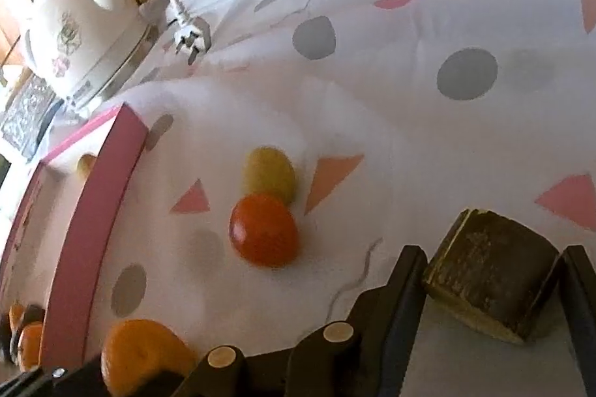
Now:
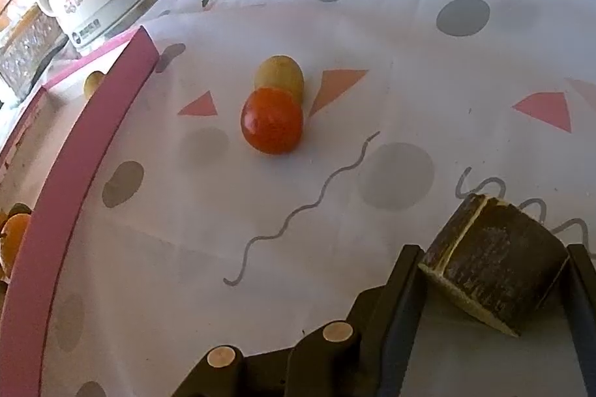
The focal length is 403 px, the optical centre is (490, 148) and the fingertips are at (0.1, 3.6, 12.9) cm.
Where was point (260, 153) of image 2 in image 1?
[256, 266]
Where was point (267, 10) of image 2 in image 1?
[251, 74]
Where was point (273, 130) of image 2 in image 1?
[265, 244]
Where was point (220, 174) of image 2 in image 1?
[219, 288]
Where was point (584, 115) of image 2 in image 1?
out of view
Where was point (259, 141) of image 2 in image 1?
[252, 255]
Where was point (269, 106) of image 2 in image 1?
[256, 223]
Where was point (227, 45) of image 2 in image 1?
[213, 118]
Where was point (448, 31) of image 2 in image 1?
[452, 94]
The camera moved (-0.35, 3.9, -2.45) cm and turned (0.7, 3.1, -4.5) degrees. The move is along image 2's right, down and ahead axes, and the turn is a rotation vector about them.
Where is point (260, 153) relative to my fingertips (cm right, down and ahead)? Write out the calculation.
In image 1: (256, 266)
Lens distortion: too large to triangulate
Depth ≈ 15.7 cm
Right of the camera ≈ -10.2 cm
Down from the camera ≈ 0.2 cm
From the fingertips = (right, down, depth) − fingertips = (-10.2, 0.2, 15.7) − (0.1, 3.6, 12.9) = (-10.3, -3.4, 2.8) cm
Between the fingers? no
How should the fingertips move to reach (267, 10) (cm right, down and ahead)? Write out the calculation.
In image 1: (251, 74)
Lens distortion: too large to triangulate
Depth ≈ 23.0 cm
Right of the camera ≈ -15.0 cm
Down from the camera ≈ -9.3 cm
From the fingertips = (right, down, depth) − fingertips = (-15.0, -9.3, 23.0) − (0.1, 3.6, 12.9) = (-15.1, -12.9, 10.1) cm
Between the fingers? no
